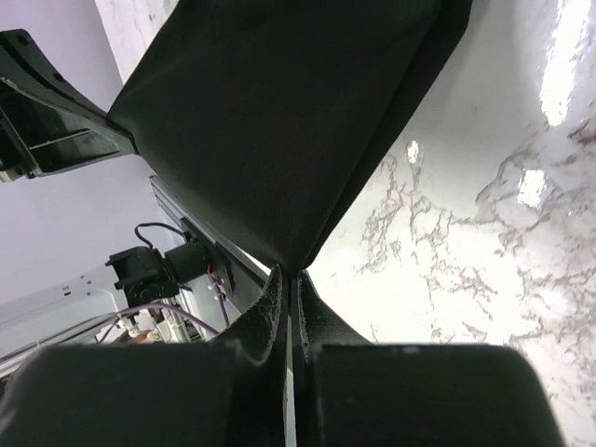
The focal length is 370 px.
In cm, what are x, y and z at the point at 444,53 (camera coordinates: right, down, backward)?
(6.0, -6.9, -14.7)

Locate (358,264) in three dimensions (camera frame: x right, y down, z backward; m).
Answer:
(0.045, 0.030, -0.267)

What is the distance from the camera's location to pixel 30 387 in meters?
0.032

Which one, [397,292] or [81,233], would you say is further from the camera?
[81,233]

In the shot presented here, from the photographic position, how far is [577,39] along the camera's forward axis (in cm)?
11.4

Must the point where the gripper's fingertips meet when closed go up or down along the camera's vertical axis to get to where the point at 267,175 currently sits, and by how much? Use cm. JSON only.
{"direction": "up", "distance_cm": 4.3}

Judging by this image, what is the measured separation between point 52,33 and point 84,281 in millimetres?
453

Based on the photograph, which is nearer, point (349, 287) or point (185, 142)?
point (185, 142)

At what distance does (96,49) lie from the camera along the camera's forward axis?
0.680 meters

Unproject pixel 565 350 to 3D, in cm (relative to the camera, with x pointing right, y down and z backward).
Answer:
(11.9, 5.6, -15.8)

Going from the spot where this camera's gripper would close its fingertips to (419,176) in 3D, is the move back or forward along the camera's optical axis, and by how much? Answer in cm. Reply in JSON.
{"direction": "forward", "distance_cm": 3.9}

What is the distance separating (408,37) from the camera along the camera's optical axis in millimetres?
146

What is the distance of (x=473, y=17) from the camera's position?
0.136 metres

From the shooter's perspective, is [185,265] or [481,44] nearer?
[481,44]

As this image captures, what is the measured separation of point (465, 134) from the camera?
0.158 metres

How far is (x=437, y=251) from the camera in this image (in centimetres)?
19.8

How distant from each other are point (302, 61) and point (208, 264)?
1.576 ft

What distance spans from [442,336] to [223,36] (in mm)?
227

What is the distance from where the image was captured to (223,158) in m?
0.193

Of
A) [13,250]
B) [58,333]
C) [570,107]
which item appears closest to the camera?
[570,107]

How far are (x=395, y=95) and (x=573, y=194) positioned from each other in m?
0.076

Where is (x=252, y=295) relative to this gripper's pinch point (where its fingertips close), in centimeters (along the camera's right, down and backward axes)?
(-5.9, 7.9, -36.2)

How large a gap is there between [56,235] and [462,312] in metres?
0.833

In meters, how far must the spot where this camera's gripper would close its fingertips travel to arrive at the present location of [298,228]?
0.019

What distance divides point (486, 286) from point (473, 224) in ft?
0.109

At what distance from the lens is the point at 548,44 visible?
0.120m

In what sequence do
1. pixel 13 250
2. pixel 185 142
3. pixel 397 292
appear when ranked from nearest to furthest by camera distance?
pixel 185 142 → pixel 397 292 → pixel 13 250
